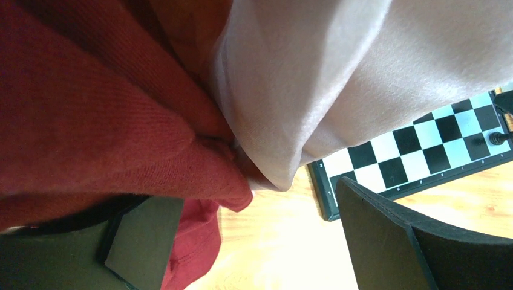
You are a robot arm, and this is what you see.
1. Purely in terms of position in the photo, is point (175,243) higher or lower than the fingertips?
lower
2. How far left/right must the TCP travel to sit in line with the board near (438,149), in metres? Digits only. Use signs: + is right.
+0.219
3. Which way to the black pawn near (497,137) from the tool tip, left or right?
right
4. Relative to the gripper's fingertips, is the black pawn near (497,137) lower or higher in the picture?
higher
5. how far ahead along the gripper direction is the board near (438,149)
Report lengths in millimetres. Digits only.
127
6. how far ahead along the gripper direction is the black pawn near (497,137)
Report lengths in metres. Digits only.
0.147
